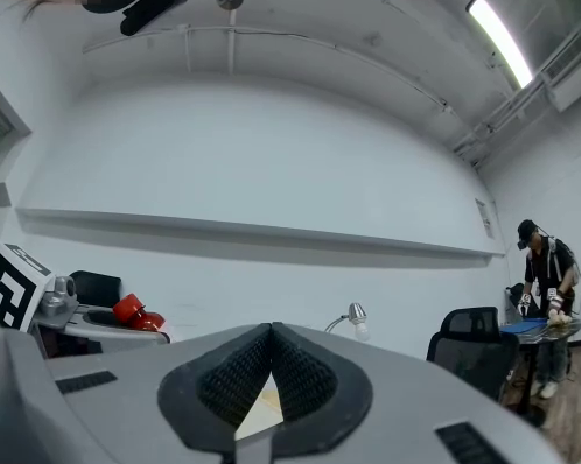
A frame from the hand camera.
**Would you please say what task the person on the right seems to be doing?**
The person seems to be handling something on a table while standing and wearing a headset or cap.

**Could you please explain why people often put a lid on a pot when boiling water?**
A lid traps heat, so the water boils sooner and less energy is used.

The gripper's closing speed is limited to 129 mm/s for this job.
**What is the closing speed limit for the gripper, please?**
129 mm/s

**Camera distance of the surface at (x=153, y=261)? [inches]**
around 31.1 inches

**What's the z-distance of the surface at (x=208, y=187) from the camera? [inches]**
around 34.7 inches

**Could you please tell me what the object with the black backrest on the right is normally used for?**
Sitting on

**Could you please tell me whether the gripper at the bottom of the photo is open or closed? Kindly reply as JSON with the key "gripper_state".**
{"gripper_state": "open"}

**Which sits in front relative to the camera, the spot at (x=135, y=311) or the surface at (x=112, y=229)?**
the spot at (x=135, y=311)

